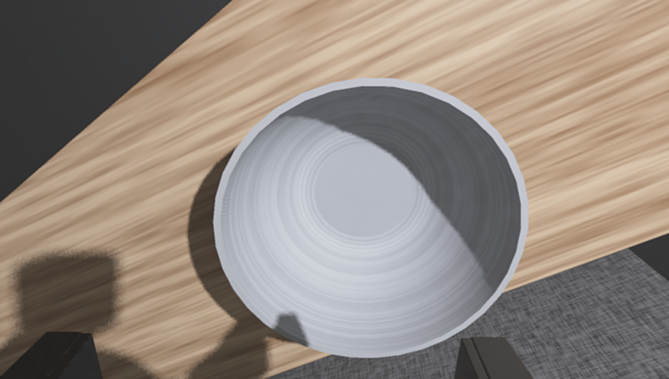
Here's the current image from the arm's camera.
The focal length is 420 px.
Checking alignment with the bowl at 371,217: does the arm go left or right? right
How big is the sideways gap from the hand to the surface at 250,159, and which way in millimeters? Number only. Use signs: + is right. -24
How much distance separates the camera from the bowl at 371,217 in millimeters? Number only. 240
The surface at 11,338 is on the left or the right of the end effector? left
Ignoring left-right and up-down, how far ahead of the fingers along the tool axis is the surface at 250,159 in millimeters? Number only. 107
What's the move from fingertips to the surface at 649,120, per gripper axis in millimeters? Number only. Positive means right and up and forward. [179, 25, 140]
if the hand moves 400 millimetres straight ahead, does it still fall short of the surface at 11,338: No
